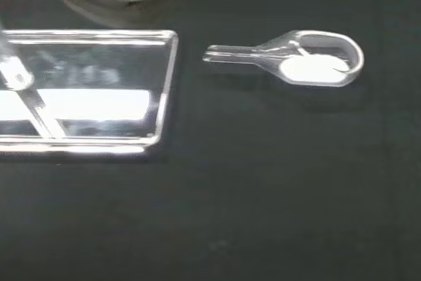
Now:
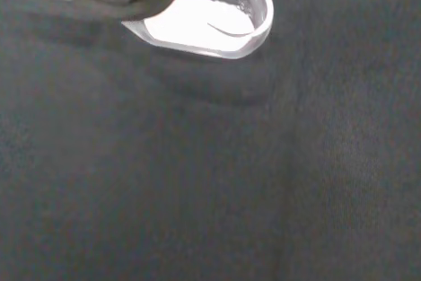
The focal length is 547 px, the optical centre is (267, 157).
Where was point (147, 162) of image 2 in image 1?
[301, 147]
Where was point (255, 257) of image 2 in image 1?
[376, 192]
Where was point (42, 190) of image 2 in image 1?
[244, 169]
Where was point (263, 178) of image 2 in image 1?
[371, 149]
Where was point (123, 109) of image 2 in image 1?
[279, 119]
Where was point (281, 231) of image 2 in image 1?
[388, 177]
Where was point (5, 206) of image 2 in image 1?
[225, 180]
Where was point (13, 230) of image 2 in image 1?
[233, 192]
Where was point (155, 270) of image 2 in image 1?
[320, 204]
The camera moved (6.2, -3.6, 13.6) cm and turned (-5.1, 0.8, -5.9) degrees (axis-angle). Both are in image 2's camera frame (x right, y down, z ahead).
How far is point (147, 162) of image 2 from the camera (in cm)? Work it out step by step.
In image 1: (301, 147)
Lens distortion: small
With the camera's turn undone = (301, 147) rotated by (5.1, -0.8, 5.9) degrees = (297, 101)
Parallax in x = 297 − 147 = 150 px
Pixels from centre = 297 − 267 = 30 px
Depth = (focal length × move right − pixels from centre × move ahead) ÷ parallax = (547 × 6.2 − 30 × 13.6) ÷ 150 = (3391.4 − 408) ÷ 150 = 2983.4 ÷ 150 = 19.9 cm
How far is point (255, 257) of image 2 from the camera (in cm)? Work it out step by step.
In image 1: (376, 192)
Lens distortion: small
With the camera's turn undone = (376, 192) rotated by (5.1, -0.8, 5.9) degrees = (366, 154)
Parallax in x = 366 − 255 = 111 px
Pixels from centre = 366 − 267 = 99 px
Depth = (focal length × move right − pixels from centre × move ahead) ÷ parallax = (547 × 6.2 − 99 × 13.6) ÷ 111 = (3391.4 − 1346.4) ÷ 111 = 2045 ÷ 111 = 18.4 cm
